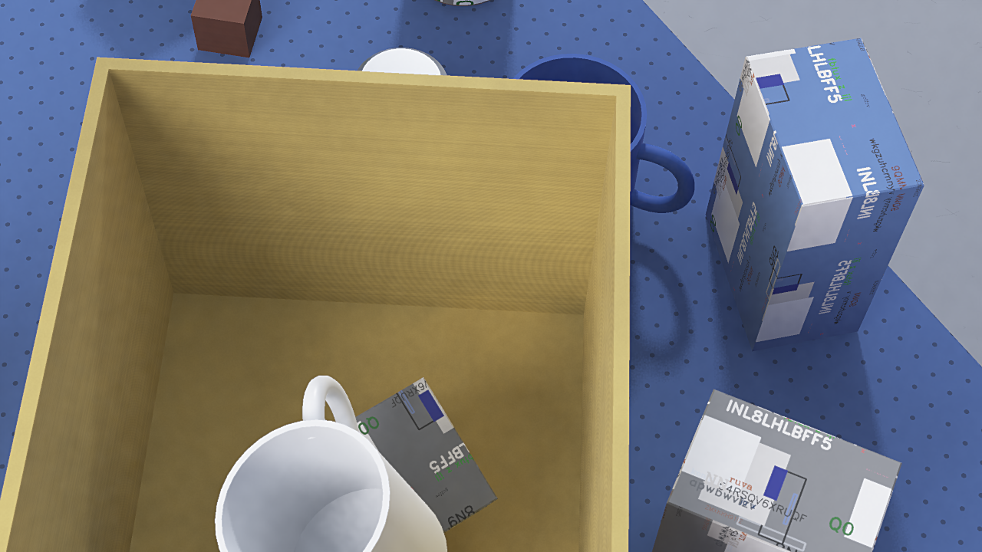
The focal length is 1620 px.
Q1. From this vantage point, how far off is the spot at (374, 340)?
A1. Its depth is about 37.6 in.

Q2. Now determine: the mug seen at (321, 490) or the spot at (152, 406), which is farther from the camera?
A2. The spot at (152, 406), it's more distant.

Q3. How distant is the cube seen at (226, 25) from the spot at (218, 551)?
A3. It comes to 13.7 in.

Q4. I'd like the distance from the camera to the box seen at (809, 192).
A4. The depth is 32.7 in.

